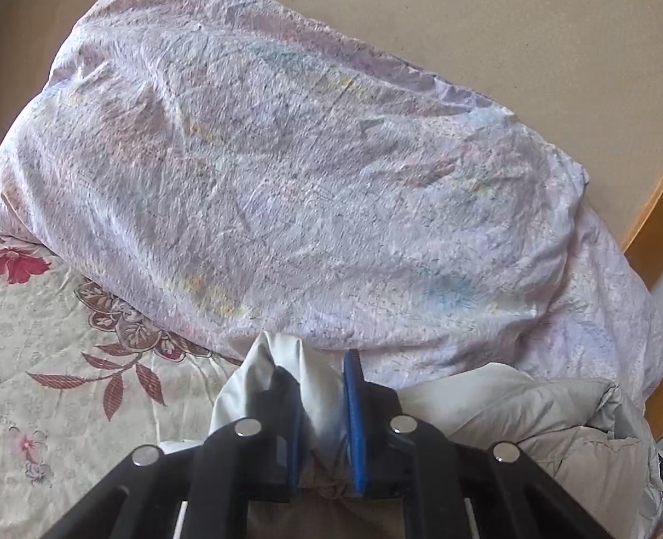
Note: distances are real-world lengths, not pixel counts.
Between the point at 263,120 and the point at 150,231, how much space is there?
0.420 feet

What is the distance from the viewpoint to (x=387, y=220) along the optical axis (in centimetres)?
28.3

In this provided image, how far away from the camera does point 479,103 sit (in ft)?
1.04

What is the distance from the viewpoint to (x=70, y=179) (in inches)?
8.49

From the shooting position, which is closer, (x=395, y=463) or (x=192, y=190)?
(x=395, y=463)

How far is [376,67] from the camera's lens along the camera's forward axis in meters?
0.29

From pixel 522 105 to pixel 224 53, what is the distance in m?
0.36

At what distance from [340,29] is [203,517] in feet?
1.44

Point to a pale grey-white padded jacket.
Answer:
(518, 414)

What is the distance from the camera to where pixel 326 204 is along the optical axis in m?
0.28

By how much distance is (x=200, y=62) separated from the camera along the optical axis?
9.19 inches

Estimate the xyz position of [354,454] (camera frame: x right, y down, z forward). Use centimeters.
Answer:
(0.6, 4.6, 7.5)

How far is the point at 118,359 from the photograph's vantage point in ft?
0.71

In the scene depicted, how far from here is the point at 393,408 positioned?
90 mm

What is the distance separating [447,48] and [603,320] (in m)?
0.40

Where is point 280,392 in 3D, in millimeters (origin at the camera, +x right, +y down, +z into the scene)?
(-15, 37, 97)

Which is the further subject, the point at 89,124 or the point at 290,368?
the point at 89,124

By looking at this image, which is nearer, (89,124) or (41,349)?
(41,349)
